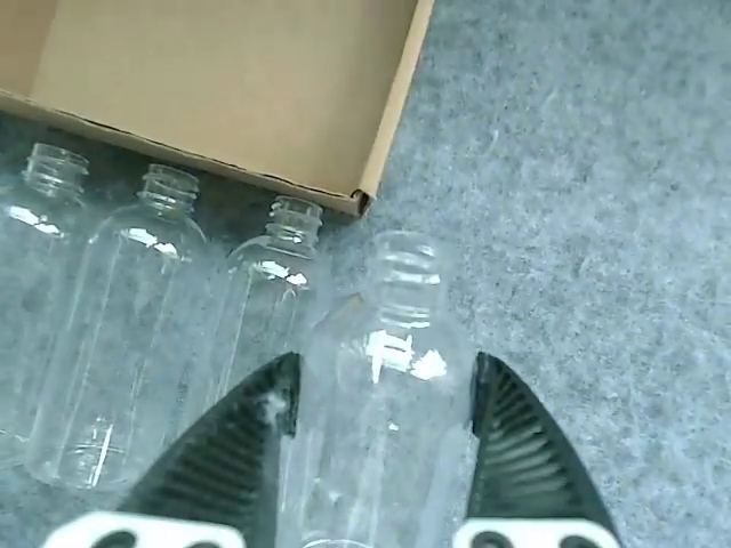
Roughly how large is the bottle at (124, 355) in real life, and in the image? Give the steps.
Actual size ≈ 12.7 cm
Opposite edges: (85, 488), (179, 171)
Size in the image = √((179 - 85)² + (488 - 171)²) = 331 px
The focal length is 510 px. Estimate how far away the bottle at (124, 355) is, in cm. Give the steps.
Depth = focal length × actual size / size in the image = 510 × 12.7 / 331 = 19.6 cm
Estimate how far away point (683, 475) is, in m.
0.210
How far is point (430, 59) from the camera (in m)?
0.218
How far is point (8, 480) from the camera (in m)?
0.199
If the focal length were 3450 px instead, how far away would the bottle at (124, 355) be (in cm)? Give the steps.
Depth = focal length × actual size / size in the image = 3450 × 12.7 / 331 = 132.4 cm
